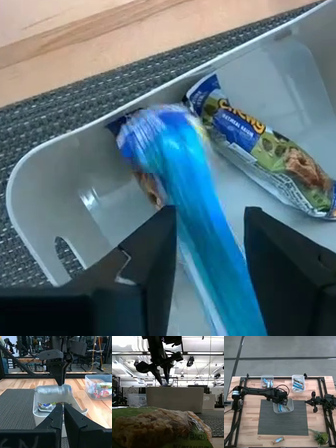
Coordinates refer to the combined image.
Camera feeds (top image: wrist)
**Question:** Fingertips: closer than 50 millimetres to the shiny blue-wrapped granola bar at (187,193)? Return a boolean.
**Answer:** true

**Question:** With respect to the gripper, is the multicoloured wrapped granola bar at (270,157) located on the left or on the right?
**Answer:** right

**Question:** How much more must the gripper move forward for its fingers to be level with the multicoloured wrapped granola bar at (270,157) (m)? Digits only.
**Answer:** 0.086

